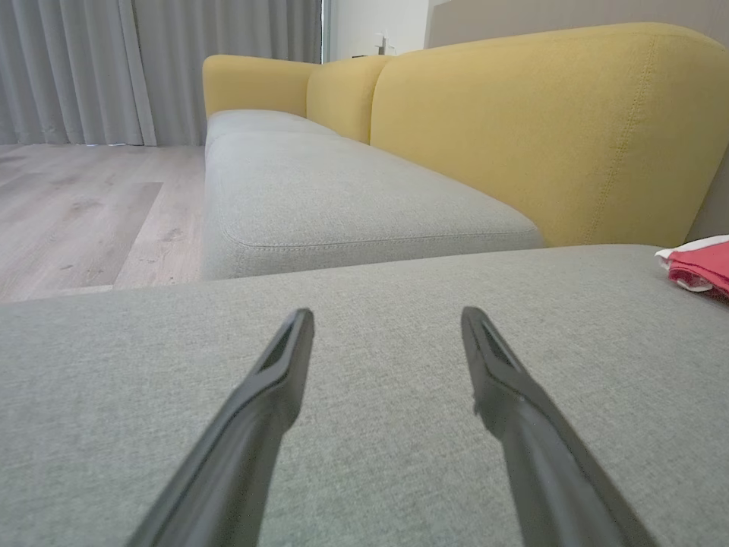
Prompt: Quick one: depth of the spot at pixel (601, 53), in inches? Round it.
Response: 23 inches

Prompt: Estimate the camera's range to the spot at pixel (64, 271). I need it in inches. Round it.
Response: 43 inches

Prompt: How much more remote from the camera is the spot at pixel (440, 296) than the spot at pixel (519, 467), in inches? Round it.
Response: 8 inches

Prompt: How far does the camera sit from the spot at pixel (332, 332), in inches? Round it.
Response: 9 inches

